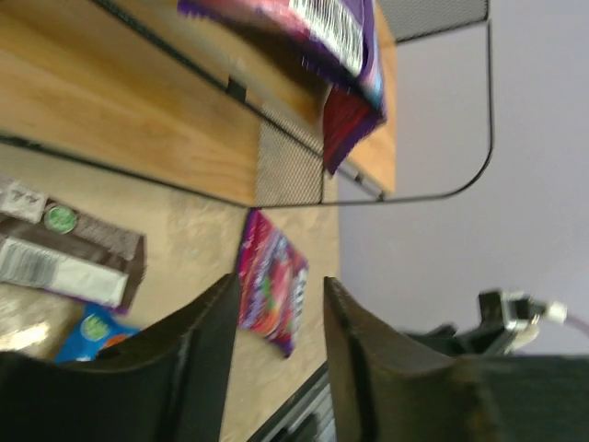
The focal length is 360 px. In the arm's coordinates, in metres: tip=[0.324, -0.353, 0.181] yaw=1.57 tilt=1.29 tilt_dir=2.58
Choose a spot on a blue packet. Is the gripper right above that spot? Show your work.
Blue packet: at (97, 331)
Going straight down, the gripper lands at: (68, 275)
Offset right in the image ≈ 0.021 m
Offset up in the image ≈ -0.038 m
Image right, in the arm's axes = (cos(yaw), sin(yaw)) = (cos(1.57), sin(1.57)) = (0.001, 1.000)
Image up, in the arm's axes = (-sin(yaw), cos(yaw)) = (-1.000, 0.001)
Move = offset right × image right + offset up × image up = 0.021 × (0.001, 1.000) + (-0.038) × (-1.000, 0.001) = (0.038, 0.021) m
Goal = tip + move = (0.324, -0.353) + (0.038, 0.021) = (0.362, -0.332) m
Distance to move = √(0.038² + 0.021²) = 0.043 m
Lined up (within 0.02 m)? 0.043 ≥ 0.02, so no
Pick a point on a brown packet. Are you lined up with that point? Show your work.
Brown packet: at (58, 249)
Going straight down, the gripper lands at: (68, 275)
Offset right in the image ≈ -0.007 m
Offset up in the image ≈ 0.016 m
Image right, in the arm's axes = (cos(yaw), sin(yaw)) = (cos(1.57), sin(1.57)) = (0.001, 1.000)
Image up, in the arm's axes = (-sin(yaw), cos(yaw)) = (-1.000, 0.001)
Move = offset right × image right + offset up × image up = -0.007 × (0.001, 1.000) + 0.016 × (-1.000, 0.001) = (-0.016, -0.007) m
Goal = tip + move = (0.324, -0.353) + (-0.016, -0.007) = (0.308, -0.360) m
Distance to move = √((-0.016)² + (-0.007)²) = 0.017 m
Lined up (within 0.02 m)? 0.017 < 0.02, so yes
